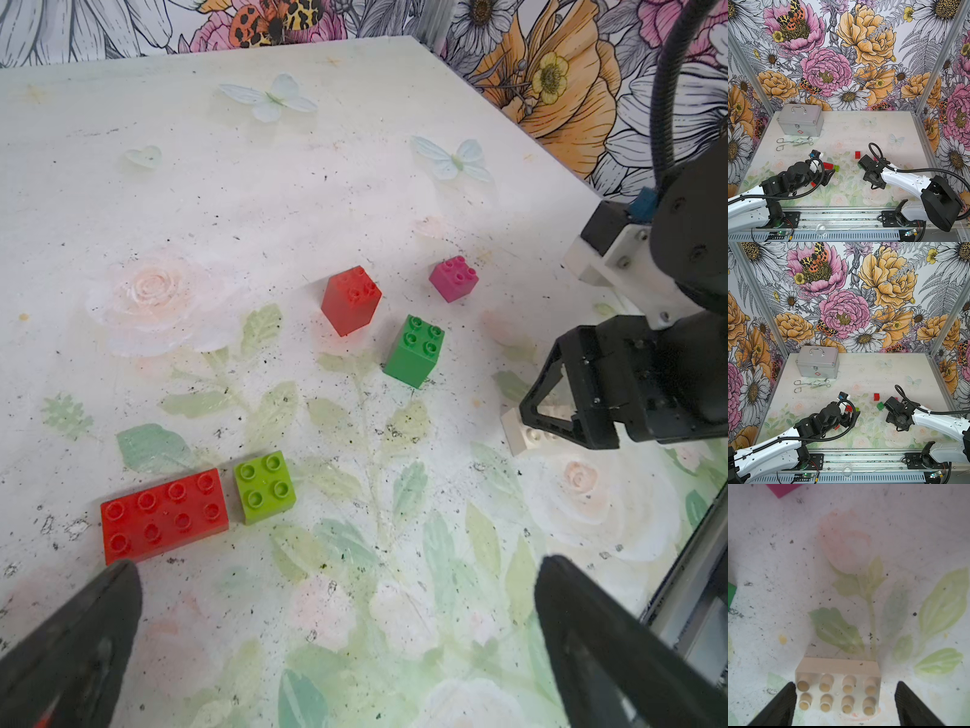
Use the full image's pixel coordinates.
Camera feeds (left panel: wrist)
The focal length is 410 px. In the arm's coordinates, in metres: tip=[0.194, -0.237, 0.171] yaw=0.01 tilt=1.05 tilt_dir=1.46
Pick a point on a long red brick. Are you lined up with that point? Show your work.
Long red brick: pixel (166, 513)
Where the gripper would land if lowered vertically: (286, 612)
Offset right in the image ≈ -0.071 m
Offset up in the image ≈ 0.043 m
Image right, in the arm's axes = (cos(yaw), sin(yaw)) = (cos(0.01), sin(0.01)) = (1.000, 0.010)
Image up, in the arm's axes = (-sin(yaw), cos(yaw)) = (-0.010, 1.000)
Move = offset right * image right + offset up * image up = -0.071 * (1.000, 0.010) + 0.043 * (-0.010, 1.000) = (-0.071, 0.042) m
New position = tip + move = (0.194, -0.237) + (-0.071, 0.042) = (0.123, -0.195) m
Distance to move = sqrt((-0.071)^2 + 0.042^2) = 0.082 m
Lined up (within 0.02 m)? 0.082 >= 0.02, so no
